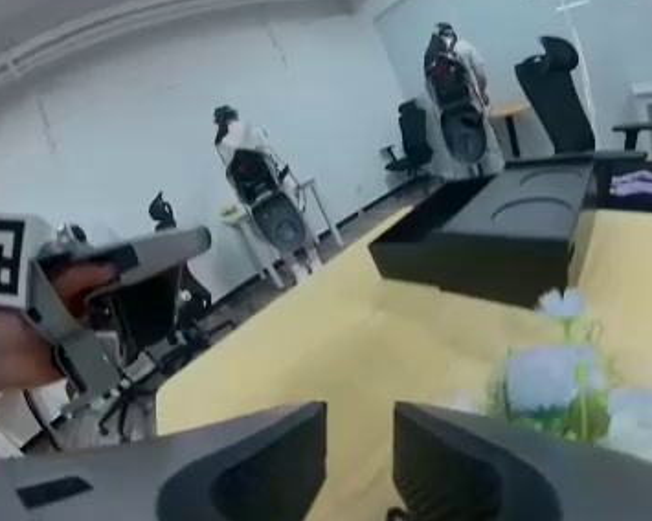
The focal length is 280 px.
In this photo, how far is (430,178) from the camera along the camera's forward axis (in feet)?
11.262

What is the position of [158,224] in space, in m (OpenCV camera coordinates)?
(-1.202, -0.259, 1.878)

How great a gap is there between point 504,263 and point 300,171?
2.900 m

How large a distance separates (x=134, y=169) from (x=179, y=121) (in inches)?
22.86

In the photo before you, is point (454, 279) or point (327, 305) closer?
point (454, 279)

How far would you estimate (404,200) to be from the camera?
3170 millimetres

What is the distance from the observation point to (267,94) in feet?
8.683

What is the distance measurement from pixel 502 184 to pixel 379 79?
11.995 ft

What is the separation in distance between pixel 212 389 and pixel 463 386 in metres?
0.314

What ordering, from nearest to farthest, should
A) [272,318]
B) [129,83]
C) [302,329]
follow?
[302,329] < [272,318] < [129,83]

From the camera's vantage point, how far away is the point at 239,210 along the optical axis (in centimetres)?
258.2

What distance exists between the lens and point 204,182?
2.501 m

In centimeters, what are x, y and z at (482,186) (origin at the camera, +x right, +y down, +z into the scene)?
(26.6, -13.1, 42.7)

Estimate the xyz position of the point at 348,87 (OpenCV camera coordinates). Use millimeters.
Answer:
(223, -2074, 3028)

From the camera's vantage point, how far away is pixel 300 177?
2939mm

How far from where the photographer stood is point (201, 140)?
2429 millimetres

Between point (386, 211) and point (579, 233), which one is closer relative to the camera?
point (579, 233)

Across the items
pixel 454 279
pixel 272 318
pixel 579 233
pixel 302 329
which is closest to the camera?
pixel 579 233

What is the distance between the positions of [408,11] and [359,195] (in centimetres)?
225.8

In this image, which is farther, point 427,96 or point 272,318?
point 427,96

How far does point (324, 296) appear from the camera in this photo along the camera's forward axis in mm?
433

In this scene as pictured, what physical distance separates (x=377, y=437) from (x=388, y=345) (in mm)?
103

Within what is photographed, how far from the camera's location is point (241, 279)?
2.773 meters
